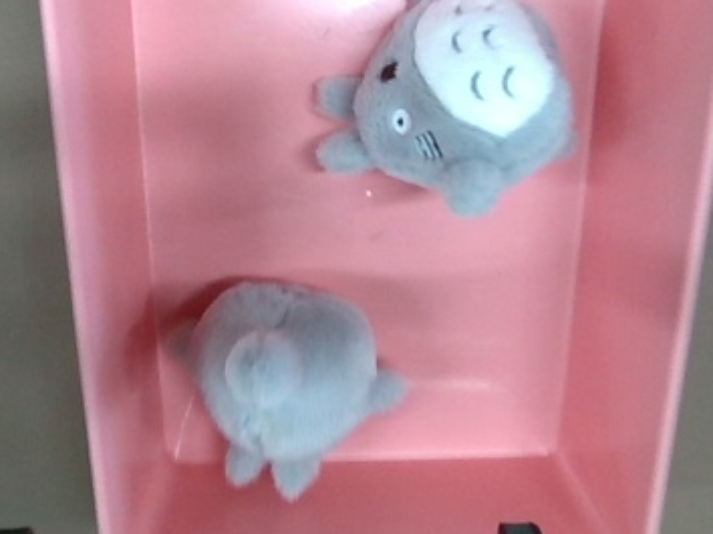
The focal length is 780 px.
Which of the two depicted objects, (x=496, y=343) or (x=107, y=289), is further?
(x=496, y=343)

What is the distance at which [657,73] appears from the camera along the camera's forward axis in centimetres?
32.1

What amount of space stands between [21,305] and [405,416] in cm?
21.0

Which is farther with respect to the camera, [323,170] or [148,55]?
[323,170]

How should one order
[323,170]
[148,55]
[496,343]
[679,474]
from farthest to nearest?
[679,474] > [496,343] > [323,170] > [148,55]

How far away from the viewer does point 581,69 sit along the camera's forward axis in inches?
14.61

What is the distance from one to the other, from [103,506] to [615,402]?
23.6 centimetres

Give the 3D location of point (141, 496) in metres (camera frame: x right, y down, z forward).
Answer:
(-0.107, 0.114, 0.385)

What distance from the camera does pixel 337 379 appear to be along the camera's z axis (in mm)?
346

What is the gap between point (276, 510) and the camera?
398mm

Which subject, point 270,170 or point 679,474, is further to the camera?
point 679,474

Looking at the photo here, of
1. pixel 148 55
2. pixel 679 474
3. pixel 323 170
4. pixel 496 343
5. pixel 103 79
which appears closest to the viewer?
pixel 103 79

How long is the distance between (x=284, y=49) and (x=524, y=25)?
11.3 centimetres

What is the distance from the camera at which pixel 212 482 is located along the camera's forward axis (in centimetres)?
41.6

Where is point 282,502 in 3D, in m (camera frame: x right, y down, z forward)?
(-0.038, 0.122, 0.404)

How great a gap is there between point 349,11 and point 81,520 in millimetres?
312

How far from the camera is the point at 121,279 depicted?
34.4 cm

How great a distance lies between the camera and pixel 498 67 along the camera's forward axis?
296mm

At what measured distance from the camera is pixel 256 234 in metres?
0.388

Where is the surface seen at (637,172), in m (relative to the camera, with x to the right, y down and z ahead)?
(0.121, -0.041, 0.341)

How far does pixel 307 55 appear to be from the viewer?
36.1 centimetres

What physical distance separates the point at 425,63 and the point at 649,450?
0.191 metres

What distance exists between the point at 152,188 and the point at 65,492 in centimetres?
18.2
